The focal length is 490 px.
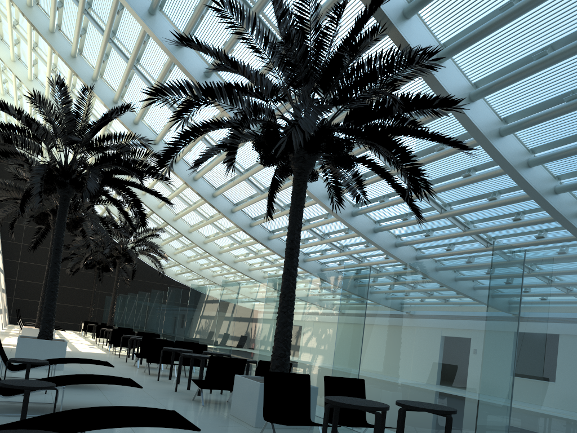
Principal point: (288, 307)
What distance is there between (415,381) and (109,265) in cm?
2771

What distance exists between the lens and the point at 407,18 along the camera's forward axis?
836 centimetres

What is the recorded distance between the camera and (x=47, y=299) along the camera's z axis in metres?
11.5

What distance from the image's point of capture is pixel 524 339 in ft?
17.6

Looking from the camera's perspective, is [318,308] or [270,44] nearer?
[270,44]

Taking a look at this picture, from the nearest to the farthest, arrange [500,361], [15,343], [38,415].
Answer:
1. [500,361]
2. [38,415]
3. [15,343]

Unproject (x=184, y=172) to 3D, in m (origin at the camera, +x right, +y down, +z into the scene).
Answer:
(-4.00, -5.20, 18.92)

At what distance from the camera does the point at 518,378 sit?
5368mm

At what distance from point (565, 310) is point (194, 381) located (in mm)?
6306

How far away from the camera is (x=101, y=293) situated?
35.2 metres

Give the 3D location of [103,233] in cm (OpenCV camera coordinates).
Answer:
(-637, -258, 1696)

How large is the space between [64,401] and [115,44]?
483 inches

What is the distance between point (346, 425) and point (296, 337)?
12.0 feet

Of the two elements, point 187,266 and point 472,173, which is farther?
point 187,266

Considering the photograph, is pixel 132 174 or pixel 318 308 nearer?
pixel 318 308

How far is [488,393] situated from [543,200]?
6.59 meters

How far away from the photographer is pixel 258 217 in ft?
65.8

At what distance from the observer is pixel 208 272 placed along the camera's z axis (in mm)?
32028

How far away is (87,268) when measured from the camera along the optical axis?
31.8 m

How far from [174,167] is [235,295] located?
819 cm

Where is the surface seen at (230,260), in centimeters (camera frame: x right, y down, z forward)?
(-309, -252, 2628)

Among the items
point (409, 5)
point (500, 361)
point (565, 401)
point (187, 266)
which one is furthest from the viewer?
point (187, 266)

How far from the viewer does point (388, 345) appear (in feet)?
24.2
